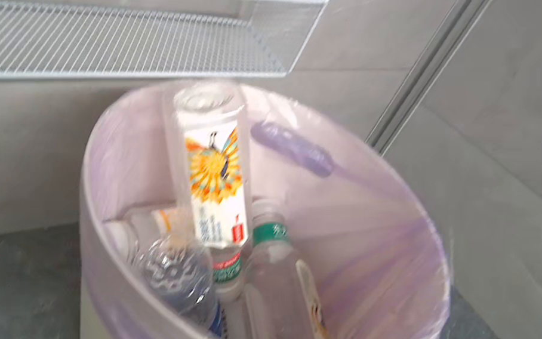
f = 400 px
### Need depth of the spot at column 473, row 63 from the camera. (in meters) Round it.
0.79 meters, roughly.

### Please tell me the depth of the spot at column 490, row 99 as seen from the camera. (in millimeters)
Approximately 778 millimeters.

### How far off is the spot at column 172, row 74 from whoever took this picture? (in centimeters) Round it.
It's 38 centimeters away.

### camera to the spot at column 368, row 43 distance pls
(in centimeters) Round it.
Maybe 71 centimeters.

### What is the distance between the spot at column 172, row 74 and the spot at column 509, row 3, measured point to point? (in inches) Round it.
Roughly 24 inches in a straight line.

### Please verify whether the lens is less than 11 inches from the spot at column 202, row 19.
No.

